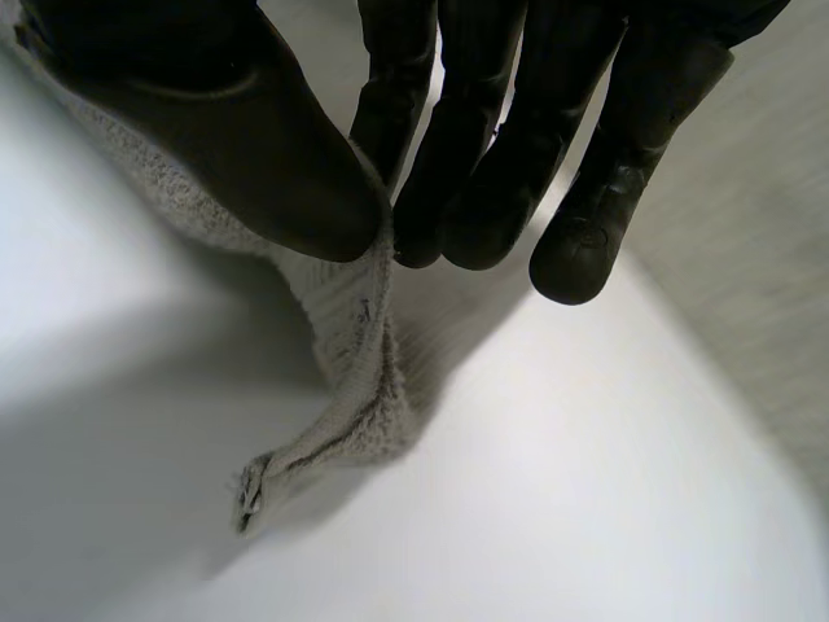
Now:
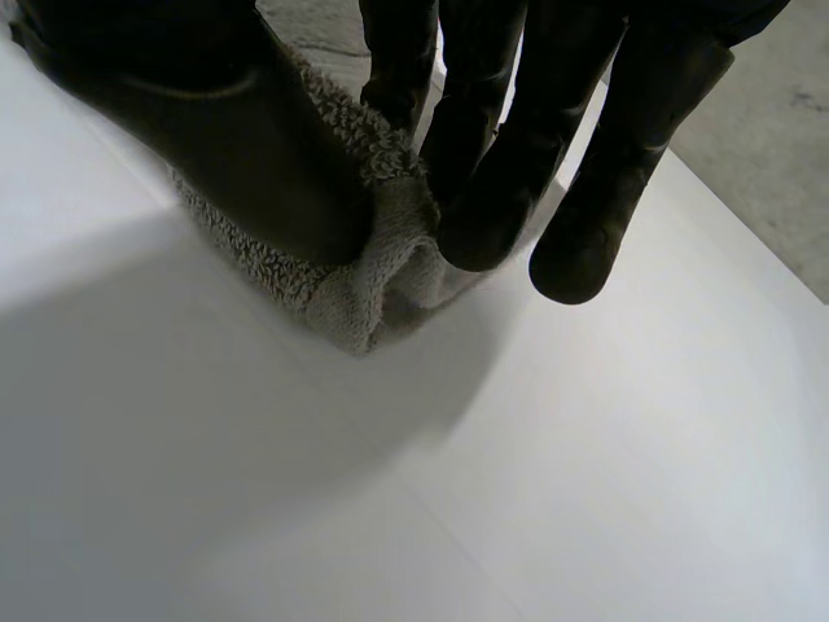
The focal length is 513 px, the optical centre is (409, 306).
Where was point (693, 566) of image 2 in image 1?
out of view
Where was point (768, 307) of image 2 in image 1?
[726, 478]
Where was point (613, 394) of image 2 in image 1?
[579, 565]
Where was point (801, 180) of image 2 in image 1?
[765, 360]
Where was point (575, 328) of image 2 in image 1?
[555, 501]
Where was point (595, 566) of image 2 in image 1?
out of view
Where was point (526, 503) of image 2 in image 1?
out of view
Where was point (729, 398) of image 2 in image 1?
[679, 572]
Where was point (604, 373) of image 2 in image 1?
[574, 545]
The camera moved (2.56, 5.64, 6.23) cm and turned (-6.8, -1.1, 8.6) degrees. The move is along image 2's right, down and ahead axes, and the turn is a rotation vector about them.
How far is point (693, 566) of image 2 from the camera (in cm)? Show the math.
In image 1: out of view, so can't triangulate
Depth by eye: about 22.3 cm
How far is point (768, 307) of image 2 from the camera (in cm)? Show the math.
In image 1: (726, 478)
Lens distortion: small
Corrected for the turn = (726, 478) rotated by (6.8, 1.1, -8.6) degrees = (749, 366)
Parallax in y = 366 - 307 = 59 px
Pixels from centre = 366 - 306 = 60 px
Depth = (focal length * move down - pixels from centre * move ahead) / parallax = (513 * 5.64 - 60 * 6.23) / 59 = (2893.32 - 373.8) / 59 = 2519.52 / 59 = 42.7 cm
